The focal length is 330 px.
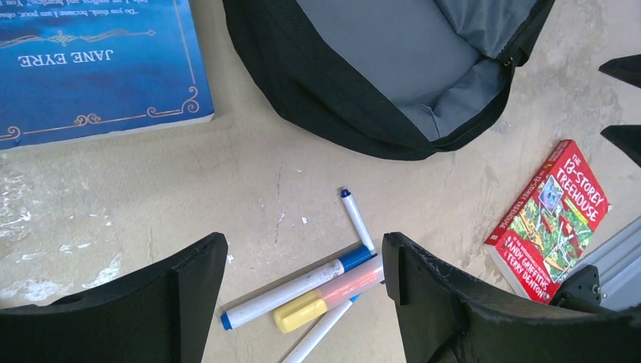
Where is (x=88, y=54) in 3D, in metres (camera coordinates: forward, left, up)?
(0.193, 0.143, 0.079)

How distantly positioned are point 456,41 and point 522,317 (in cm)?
34.3

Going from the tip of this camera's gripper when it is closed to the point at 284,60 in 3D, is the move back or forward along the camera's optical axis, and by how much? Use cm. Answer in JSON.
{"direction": "forward", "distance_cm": 4.6}

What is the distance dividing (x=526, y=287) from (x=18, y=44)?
525 mm

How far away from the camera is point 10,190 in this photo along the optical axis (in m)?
0.206

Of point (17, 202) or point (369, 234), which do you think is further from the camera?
point (369, 234)

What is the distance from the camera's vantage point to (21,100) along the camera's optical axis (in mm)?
184

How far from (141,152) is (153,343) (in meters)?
0.188

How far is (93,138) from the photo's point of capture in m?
0.220

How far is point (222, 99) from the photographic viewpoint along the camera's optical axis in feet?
0.837

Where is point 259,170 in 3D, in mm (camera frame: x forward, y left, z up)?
(272, 55, 12)

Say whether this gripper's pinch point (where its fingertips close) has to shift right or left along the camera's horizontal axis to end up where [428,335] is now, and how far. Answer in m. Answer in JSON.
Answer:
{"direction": "right", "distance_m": 0.038}

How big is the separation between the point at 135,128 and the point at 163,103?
2.3 centimetres

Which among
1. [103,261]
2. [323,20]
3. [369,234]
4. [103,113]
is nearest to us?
[103,113]

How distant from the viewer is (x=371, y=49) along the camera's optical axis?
0.285 m

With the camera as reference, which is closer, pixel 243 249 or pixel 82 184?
pixel 82 184

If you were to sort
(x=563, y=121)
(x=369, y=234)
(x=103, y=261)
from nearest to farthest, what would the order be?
(x=103, y=261)
(x=369, y=234)
(x=563, y=121)

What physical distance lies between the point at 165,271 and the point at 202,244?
0.093ft

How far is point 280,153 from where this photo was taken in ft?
0.916

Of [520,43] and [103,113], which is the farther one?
[520,43]

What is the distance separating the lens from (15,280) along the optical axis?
0.211 meters

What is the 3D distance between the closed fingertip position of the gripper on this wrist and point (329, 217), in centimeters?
15.7

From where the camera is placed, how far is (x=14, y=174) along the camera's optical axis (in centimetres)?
20.6

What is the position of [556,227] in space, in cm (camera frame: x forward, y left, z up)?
(42.9, -30.8, -5.7)

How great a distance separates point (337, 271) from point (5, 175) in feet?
0.814

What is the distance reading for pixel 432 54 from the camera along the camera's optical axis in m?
0.320

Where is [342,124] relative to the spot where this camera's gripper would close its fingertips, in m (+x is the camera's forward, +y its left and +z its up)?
(0.087, -0.020, 0.068)
